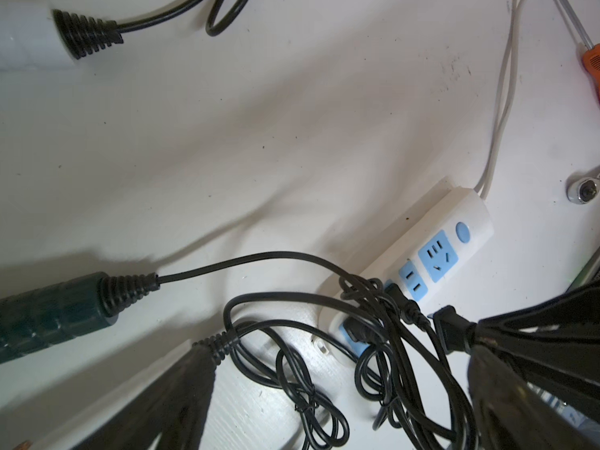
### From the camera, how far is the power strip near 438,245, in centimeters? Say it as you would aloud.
twenty-four centimetres

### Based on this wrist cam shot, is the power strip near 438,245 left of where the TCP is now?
no

